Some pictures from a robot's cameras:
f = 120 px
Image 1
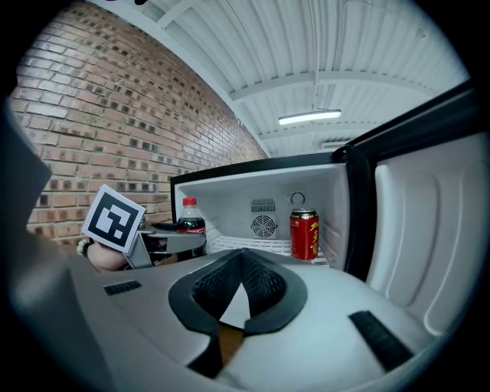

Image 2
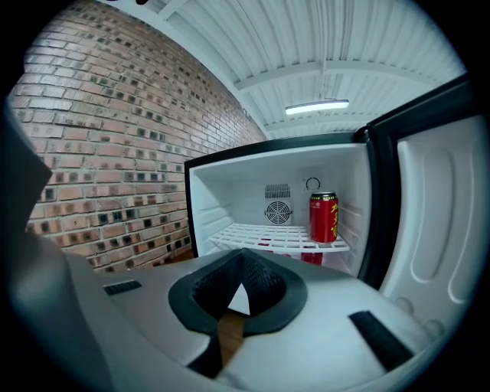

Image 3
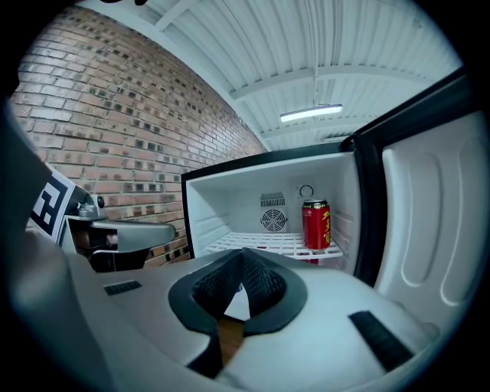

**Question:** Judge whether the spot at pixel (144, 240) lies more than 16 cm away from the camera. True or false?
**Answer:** False.

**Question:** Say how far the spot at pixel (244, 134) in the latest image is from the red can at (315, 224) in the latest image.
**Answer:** 183.8 cm.

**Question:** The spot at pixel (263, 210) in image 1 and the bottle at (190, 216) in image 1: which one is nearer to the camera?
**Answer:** The bottle at (190, 216) in image 1.

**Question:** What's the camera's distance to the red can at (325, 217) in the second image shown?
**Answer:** 21.1 cm.

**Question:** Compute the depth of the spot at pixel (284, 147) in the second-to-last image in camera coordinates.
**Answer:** 18.5 cm.

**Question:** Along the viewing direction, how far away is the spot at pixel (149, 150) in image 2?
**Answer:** 49.3 cm.

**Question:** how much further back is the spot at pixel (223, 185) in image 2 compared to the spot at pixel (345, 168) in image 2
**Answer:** 19.6 cm.

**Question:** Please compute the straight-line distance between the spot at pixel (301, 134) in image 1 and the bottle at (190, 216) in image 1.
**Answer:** 325.4 cm.

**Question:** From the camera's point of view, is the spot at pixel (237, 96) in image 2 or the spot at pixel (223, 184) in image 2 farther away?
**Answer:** The spot at pixel (237, 96) in image 2.

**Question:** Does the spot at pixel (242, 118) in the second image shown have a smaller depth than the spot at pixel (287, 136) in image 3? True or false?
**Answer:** True.

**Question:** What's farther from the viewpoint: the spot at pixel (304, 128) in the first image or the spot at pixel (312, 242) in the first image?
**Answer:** The spot at pixel (304, 128) in the first image.

